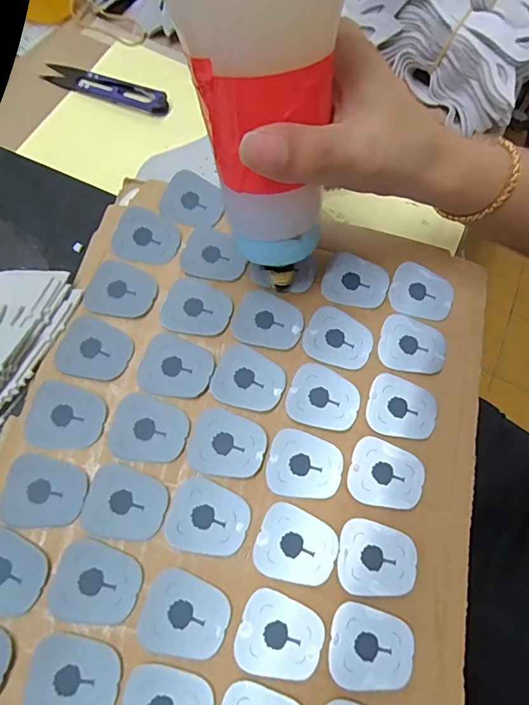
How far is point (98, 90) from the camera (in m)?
0.347
